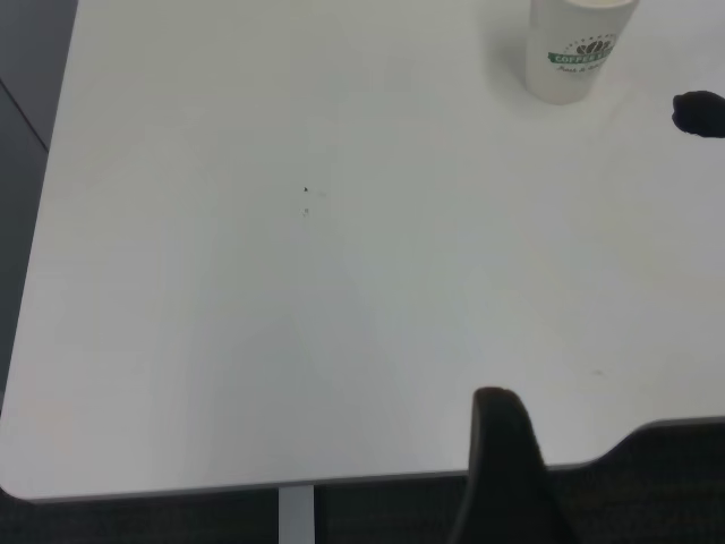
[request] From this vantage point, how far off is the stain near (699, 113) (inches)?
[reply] 23.6
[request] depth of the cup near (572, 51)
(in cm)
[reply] 54.5
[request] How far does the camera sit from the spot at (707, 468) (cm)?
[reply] 131.8
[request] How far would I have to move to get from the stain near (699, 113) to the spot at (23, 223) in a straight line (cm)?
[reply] 96.0
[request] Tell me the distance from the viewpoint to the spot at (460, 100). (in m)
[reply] 0.613
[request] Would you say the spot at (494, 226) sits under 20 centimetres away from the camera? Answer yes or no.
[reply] no
